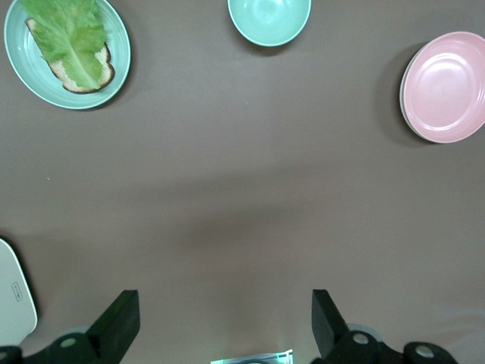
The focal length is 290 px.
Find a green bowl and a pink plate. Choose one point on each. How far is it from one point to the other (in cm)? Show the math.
Green bowl: at (268, 23), depth ~ 50.7 cm
Pink plate: at (443, 83), depth ~ 55.6 cm
Difference across the image ~ 34.9 cm
Depth difference = 55.6 - 50.7 = 4.9 cm
Total distance = sqrt(difference across the image**2 + depth difference**2) = sqrt(34.9**2 + 4.9**2) = 35.2 cm
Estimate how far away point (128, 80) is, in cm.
52.7
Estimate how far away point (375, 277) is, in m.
0.655
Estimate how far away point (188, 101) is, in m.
0.542
